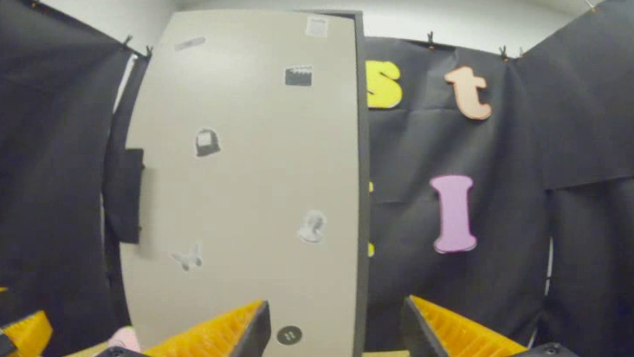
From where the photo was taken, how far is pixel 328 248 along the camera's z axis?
0.372m

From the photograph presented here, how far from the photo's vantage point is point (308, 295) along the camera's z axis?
13.92 inches

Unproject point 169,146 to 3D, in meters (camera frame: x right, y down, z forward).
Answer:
(-0.201, -0.053, 0.339)

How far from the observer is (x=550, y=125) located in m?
0.755

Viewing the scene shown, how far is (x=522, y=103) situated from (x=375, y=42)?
2.243ft

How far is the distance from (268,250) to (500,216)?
2.728 feet

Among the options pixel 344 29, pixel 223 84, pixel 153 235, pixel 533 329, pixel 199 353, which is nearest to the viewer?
pixel 199 353

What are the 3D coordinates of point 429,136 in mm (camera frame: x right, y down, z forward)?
(390, -171, 906)

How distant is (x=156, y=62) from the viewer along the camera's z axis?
34.8 cm

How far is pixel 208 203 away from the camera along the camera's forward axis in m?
0.341

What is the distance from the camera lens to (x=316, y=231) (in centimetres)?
37.1

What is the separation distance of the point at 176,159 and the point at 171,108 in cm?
8.6

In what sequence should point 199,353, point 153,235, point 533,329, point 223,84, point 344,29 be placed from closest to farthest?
point 199,353 < point 153,235 < point 223,84 < point 344,29 < point 533,329

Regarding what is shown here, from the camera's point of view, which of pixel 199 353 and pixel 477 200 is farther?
pixel 477 200

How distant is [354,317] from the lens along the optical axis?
36.6cm

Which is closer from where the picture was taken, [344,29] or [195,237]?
[195,237]

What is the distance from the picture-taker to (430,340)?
90mm

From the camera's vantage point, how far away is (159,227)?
0.319 meters

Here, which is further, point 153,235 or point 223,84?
point 223,84

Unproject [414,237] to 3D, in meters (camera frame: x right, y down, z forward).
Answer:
(0.312, 0.213, 0.830)

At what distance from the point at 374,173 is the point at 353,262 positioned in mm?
566

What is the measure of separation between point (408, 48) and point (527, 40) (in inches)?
26.55

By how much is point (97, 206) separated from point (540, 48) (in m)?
1.838
